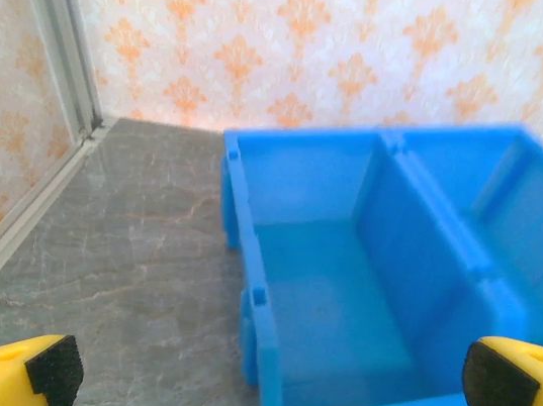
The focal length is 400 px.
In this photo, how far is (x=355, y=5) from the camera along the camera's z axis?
43.3cm

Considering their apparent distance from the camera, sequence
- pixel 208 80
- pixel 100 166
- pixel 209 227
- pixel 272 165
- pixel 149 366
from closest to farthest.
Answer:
1. pixel 149 366
2. pixel 272 165
3. pixel 209 227
4. pixel 100 166
5. pixel 208 80

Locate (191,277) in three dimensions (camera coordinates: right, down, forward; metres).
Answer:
(-0.074, 0.069, 0.367)

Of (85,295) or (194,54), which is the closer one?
(85,295)

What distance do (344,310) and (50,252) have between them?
0.916 feet

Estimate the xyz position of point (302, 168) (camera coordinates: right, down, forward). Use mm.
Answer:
(29, -33, 376)

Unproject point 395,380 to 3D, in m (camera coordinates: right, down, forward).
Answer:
(0.098, 0.140, 0.311)

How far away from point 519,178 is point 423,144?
0.111m

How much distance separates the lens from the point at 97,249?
0.380 meters

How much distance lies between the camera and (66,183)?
17.61 inches

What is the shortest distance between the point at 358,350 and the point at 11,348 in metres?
0.289

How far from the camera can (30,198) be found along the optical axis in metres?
0.468

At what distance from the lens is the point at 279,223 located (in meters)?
0.420

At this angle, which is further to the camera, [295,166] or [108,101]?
[108,101]

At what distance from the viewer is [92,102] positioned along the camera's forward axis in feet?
1.818

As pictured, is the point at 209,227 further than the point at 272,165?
Yes

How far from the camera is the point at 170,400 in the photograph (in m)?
0.287

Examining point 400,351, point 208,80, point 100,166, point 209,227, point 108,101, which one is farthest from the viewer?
point 108,101

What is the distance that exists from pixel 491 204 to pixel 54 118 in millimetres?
549

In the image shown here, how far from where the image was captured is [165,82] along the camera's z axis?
1.733 ft

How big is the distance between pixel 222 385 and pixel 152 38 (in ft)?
1.343

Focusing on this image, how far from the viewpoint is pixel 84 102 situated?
543mm

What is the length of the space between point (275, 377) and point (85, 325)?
7.57 inches
